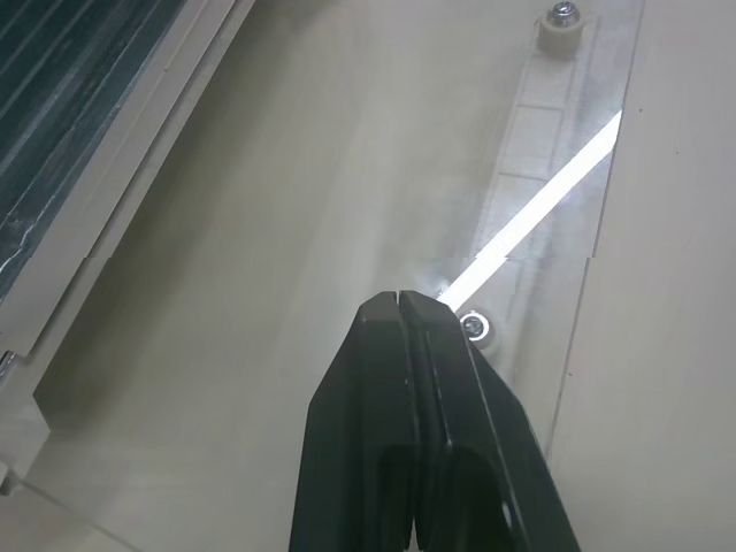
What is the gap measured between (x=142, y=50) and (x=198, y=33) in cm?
1.8

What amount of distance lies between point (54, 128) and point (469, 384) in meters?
0.129

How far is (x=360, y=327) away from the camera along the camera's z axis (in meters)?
0.075

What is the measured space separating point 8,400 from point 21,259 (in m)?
0.034

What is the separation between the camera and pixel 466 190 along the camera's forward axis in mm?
133

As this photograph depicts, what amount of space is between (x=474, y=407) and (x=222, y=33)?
14.6 cm

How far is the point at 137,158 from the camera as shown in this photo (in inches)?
5.01

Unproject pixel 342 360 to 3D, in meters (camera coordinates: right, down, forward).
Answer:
(-0.004, 0.013, 0.074)

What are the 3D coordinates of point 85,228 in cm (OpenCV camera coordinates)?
(-7.3, -1.3, 11.7)

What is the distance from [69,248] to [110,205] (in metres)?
0.016

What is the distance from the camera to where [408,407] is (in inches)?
2.39

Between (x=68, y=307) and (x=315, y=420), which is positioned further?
(x=68, y=307)

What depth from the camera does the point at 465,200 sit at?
0.434 feet

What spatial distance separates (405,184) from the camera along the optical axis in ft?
0.463

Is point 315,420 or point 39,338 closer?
point 315,420

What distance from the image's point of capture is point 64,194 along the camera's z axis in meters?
0.116

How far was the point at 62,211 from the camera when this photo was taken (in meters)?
0.114

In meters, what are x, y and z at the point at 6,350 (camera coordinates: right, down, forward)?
(-0.084, 0.017, 0.104)

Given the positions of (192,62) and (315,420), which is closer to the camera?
(315,420)

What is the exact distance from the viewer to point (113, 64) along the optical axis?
0.437 feet

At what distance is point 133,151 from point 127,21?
0.155 ft
